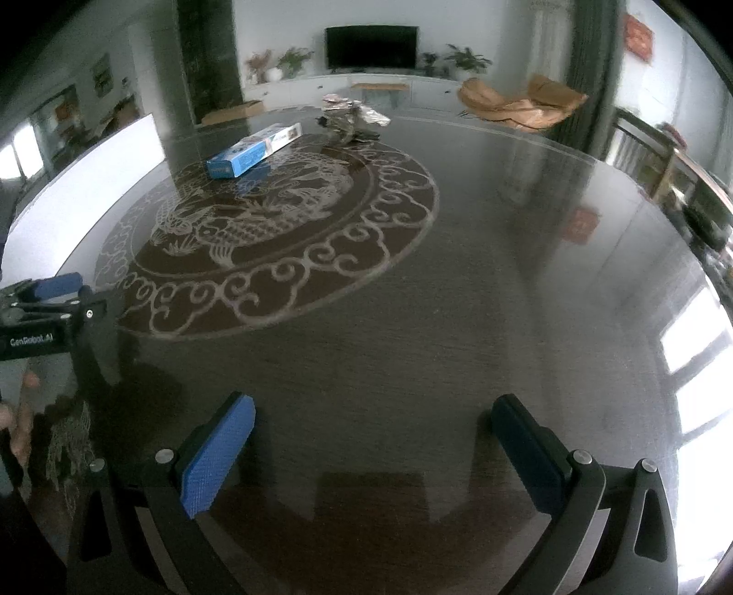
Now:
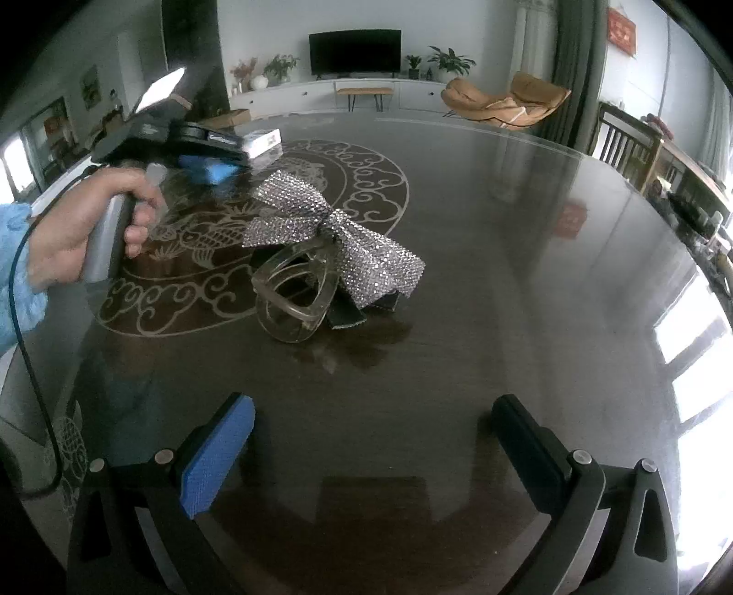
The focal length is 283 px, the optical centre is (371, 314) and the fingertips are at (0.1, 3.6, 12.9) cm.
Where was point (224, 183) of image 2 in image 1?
[243, 176]
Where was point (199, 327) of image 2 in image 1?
[218, 330]
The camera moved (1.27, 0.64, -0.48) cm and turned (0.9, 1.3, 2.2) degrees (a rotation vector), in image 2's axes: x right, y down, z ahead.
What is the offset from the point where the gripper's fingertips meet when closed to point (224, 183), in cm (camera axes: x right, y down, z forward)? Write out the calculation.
Match in image 1: (243, 176)
Lens distortion: too large to triangulate
Estimated depth ≈ 24.2 cm
Right of the camera ≈ -15.3 cm
Down from the camera ≈ -13.6 cm
Offset = (right, down, depth) - fingertips = (-15.3, -13.6, 24.2) - (0.1, 3.6, 12.9) = (-15.4, -17.2, 11.3) cm
Between the fingers? no
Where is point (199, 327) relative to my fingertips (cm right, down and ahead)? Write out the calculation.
Match in image 1: (218, 330)
Lens distortion: large, but it mostly cancels out here
Without the rotation = (218, 330) rotated by (-0.9, -1.3, -2.2) degrees = (210, 341)
Shift in y = 341 - 327 = 14 px
Pixels from centre = 341 - 314 = 27 px
Depth = (focal length · move down - pixels from centre · move ahead) / shift = (283 · 0.64 - 27 · (-0.48)) / 14 = (181.12 - (-12.96)) / 14 = 194.08 / 14 = 13.9 cm
Right of the camera ≈ -9.8 cm
Down from the camera ≈ 0.7 cm
Offset = (right, down, depth) - fingertips = (-9.8, 0.7, 13.9) - (0.1, 3.6, 12.9) = (-9.9, -2.9, 1.0) cm
Between the fingers? no
